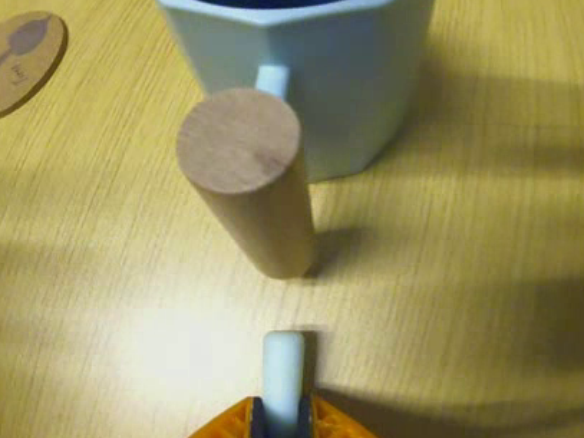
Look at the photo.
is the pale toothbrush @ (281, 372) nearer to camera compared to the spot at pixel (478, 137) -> yes
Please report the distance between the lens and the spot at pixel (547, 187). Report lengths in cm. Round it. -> 16
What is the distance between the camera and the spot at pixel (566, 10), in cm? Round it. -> 19
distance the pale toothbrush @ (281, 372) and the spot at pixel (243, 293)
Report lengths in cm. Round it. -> 4
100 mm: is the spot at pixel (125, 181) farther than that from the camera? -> yes
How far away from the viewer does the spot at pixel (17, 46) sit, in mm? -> 209
